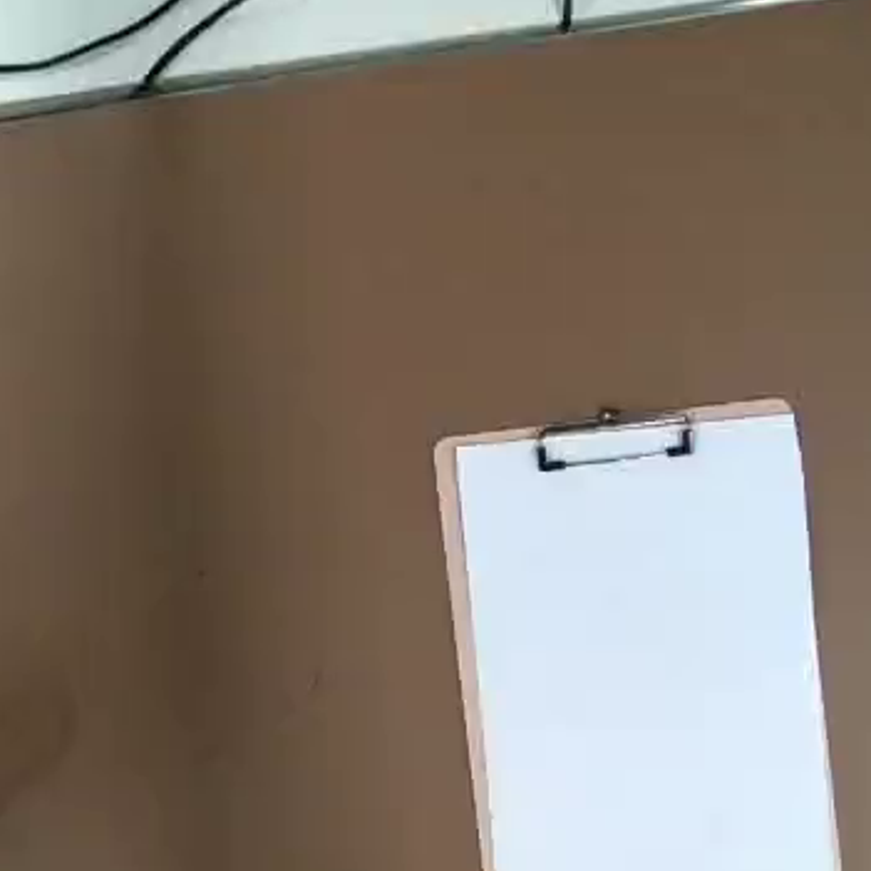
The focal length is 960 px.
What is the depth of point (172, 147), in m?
0.607
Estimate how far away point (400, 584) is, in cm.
60.6
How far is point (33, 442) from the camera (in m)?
0.613
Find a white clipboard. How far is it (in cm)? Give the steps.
Pixel: (648, 683)
Opposite edges: (459, 680), (817, 643)
Apparent size = sqrt((817 - 459)^2 + (680 - 643)^2) = 360 px
Actual size ≈ 22.4 cm
Depth = focal length * actual size / apparent size = 960 * 22.4 / 360 = 59.7 cm
